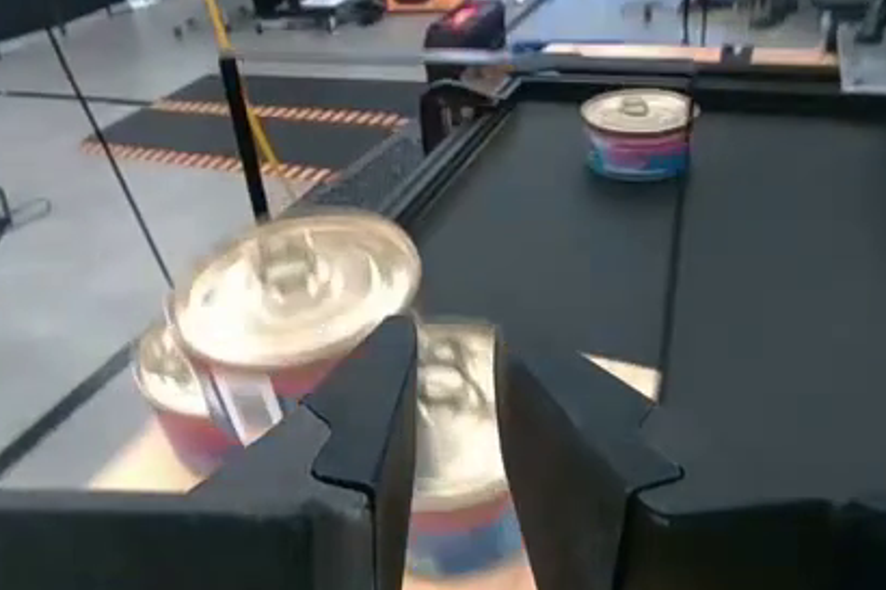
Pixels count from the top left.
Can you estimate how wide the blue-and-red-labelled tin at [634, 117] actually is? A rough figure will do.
7 centimeters.
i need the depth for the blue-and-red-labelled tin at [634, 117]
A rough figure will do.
54 centimeters.
